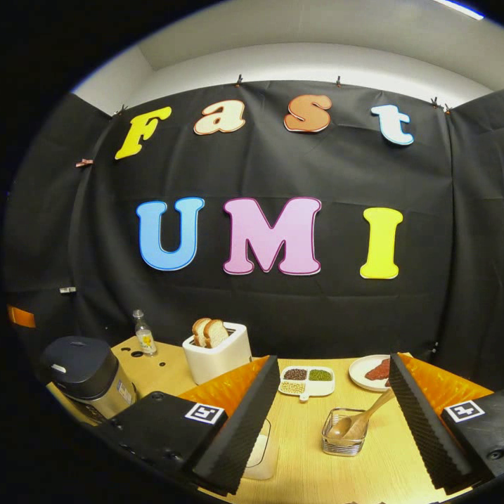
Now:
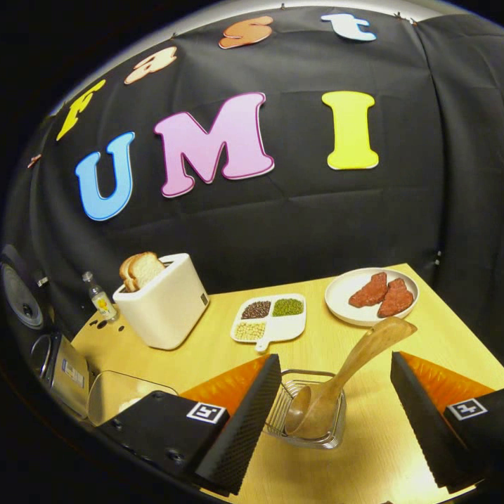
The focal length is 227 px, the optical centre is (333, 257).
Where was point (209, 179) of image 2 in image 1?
[266, 269]
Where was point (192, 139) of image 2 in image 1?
[258, 229]
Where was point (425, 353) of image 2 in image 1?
hidden
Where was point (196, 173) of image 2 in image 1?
[256, 261]
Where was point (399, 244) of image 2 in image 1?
[405, 337]
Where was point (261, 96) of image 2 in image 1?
[317, 203]
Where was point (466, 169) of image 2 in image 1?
[466, 276]
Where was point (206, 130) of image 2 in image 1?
[270, 224]
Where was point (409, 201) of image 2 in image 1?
[417, 303]
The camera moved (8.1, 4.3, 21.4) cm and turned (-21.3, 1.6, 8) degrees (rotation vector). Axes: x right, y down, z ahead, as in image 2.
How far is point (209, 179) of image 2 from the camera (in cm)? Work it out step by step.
In image 1: (266, 269)
Lens distortion: too large to triangulate
Depth by eye: about 53.6 cm
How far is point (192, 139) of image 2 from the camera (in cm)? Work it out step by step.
In image 1: (258, 229)
Lens distortion: too large to triangulate
Depth by eye: about 47.0 cm
